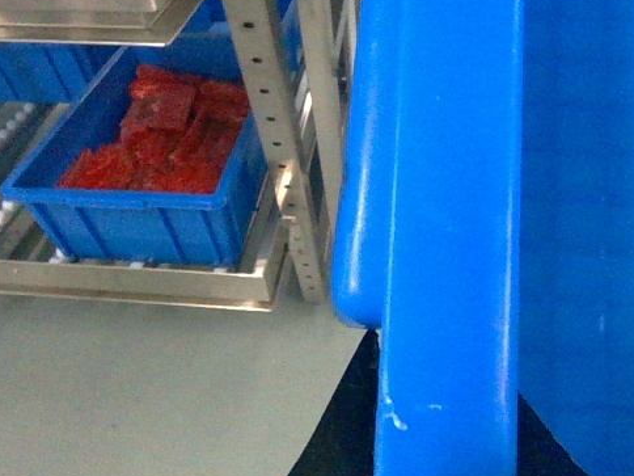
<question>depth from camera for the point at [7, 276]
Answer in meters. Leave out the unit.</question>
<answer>0.952</answer>
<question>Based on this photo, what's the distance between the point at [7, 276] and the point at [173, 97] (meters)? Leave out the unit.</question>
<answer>0.435</answer>
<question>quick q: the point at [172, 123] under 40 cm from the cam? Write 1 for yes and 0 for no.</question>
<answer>0</answer>
